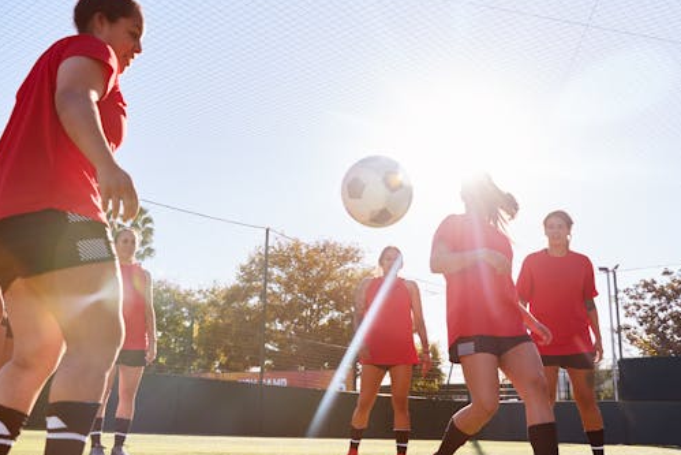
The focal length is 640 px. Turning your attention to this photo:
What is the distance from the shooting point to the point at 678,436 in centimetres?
1749

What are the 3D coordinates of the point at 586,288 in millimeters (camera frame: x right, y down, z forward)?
(1847, 462, 5038)

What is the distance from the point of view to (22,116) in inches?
79.9

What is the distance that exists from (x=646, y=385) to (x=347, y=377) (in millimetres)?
12253

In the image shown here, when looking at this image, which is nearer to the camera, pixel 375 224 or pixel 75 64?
pixel 75 64

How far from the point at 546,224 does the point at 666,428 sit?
15278 mm

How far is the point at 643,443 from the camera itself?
58.9ft

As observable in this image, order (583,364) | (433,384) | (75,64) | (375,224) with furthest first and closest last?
(433,384) > (375,224) > (583,364) > (75,64)

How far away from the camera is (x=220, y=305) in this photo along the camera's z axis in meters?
38.3

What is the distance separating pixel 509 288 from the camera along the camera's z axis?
351 centimetres

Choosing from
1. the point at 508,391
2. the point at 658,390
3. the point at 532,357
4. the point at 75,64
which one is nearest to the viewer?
the point at 75,64

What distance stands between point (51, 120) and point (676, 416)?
1908 cm

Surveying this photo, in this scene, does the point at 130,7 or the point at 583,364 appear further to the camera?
the point at 583,364

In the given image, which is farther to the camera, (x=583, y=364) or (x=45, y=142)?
(x=583, y=364)

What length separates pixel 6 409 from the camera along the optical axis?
6.12 feet

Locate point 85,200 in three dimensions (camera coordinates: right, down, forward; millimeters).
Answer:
(-786, -84, 1917)

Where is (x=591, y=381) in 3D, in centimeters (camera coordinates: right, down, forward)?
(186, 115, 498)

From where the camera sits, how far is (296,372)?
29739 mm

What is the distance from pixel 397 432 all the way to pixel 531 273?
1654 mm

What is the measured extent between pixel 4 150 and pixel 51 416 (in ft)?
2.85

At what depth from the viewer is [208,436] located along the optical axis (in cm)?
1174

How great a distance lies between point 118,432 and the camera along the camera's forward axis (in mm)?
5219

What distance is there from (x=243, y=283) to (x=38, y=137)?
1283 inches
